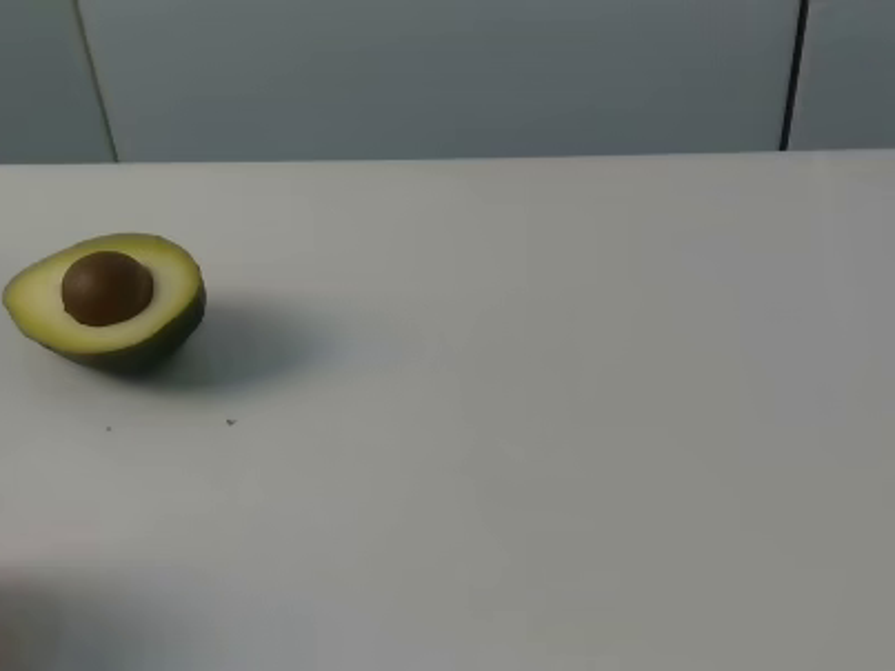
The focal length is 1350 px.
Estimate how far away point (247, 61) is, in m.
0.865
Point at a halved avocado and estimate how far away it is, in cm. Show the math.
Pixel: (112, 301)
Opposite edges: (39, 343), (196, 264)
Span in pixels = sqrt((196 - 39)^2 + (343 - 264)^2) = 176 px
Physical span ≈ 7.1 cm
Distance from the camera = focal length * physical span / span in pixels = 1350 * 7.1 / 176 = 54.5 cm
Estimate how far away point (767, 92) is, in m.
0.859
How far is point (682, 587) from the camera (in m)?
0.487
